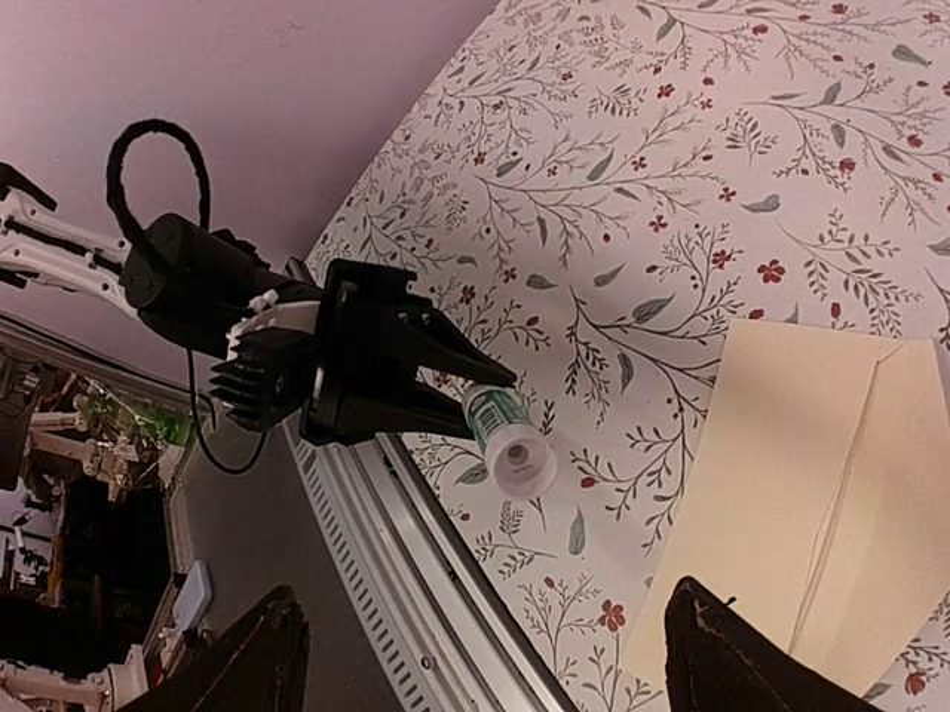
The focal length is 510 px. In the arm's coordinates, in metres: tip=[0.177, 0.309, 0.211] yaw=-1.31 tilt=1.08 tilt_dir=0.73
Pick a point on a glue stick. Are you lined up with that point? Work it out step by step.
Glue stick: pixel (520, 456)
Where the gripper would land, going straight down: (727, 574)
Error right in the image ≈ -0.033 m
Error up in the image ≈ 0.051 m
Image right, in the arm's axes = (cos(yaw), sin(yaw)) = (cos(-1.31), sin(-1.31)) = (0.258, -0.966)
Image up, in the arm's axes = (-sin(yaw), cos(yaw)) = (0.966, 0.258)
Move = error right × image right + error up × image up = -0.033 × (0.258, -0.966) + 0.051 × (0.966, 0.258) = (0.041, 0.045) m
Target = tip + move = (0.177, 0.309) + (0.041, 0.045) = (0.218, 0.354) m
Distance to move = √(0.041² + 0.045²) = 0.061 m
Lined up (within 0.02 m)? 0.061 ≥ 0.02, so no
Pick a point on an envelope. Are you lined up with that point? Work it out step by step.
Envelope: pixel (812, 518)
Where the gripper would land, going straight down: (727, 574)
Error right in the image ≈ 0.051 m
Error up in the image ≈ 0.021 m
Image right, in the arm's axes = (cos(yaw), sin(yaw)) = (cos(-1.31), sin(-1.31)) = (0.258, -0.966)
Image up, in the arm's axes = (-sin(yaw), cos(yaw)) = (0.966, 0.258)
Move = error right × image right + error up × image up = 0.051 × (0.258, -0.966) + 0.021 × (0.966, 0.258) = (0.033, -0.044) m
Target = tip + move = (0.177, 0.309) + (0.033, -0.044) = (0.210, 0.265) m
Distance to move = √(0.033² + (-0.044)²) = 0.055 m
Lined up (within 0.02 m)? 0.055 ≥ 0.02, so no
